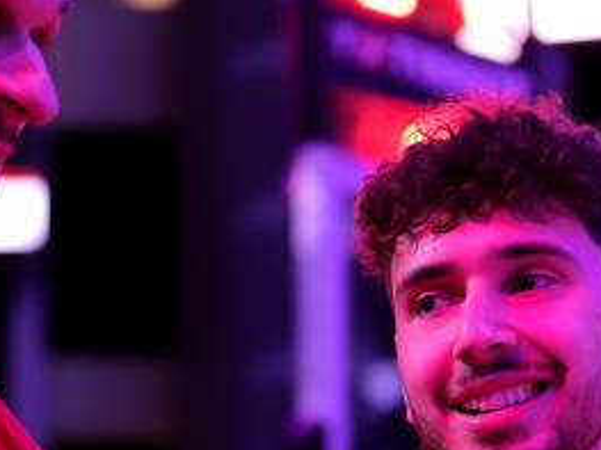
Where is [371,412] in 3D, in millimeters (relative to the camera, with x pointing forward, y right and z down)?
(9143, 357, 944)

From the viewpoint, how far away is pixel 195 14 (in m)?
12.9

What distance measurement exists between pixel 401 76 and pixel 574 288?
2.95m

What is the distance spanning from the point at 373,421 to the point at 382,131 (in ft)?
12.2

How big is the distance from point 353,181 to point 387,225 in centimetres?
251

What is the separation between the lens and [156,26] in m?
13.3

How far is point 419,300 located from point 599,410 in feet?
0.84

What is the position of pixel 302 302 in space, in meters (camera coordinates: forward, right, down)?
(4.77, 0.01, 0.20)

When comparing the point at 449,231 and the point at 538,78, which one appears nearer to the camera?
the point at 449,231

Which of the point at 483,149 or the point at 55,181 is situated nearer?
the point at 483,149

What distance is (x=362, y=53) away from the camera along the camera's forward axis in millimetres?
4951

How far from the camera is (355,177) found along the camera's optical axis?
4.84 m

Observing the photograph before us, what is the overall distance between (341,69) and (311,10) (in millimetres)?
177

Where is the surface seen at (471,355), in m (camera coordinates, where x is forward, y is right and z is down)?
(2.13, 0.20, 0.15)

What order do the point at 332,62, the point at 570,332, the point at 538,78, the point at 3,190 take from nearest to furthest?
the point at 570,332 → the point at 332,62 → the point at 538,78 → the point at 3,190

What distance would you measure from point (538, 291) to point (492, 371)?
127mm

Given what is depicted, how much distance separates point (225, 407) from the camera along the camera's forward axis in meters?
12.2

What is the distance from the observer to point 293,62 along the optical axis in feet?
15.7

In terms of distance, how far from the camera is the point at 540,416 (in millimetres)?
2141

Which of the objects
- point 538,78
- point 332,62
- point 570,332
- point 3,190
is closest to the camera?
point 570,332

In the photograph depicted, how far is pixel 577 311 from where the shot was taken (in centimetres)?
219

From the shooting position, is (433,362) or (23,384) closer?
(433,362)

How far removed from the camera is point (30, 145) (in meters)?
13.1
